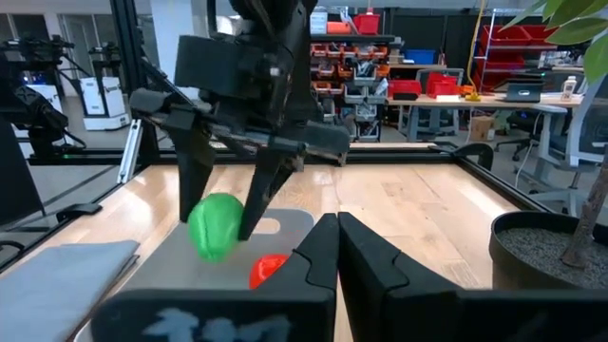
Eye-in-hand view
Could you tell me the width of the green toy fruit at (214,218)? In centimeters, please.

around 3.7 centimeters

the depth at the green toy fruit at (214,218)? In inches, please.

around 8.9 inches

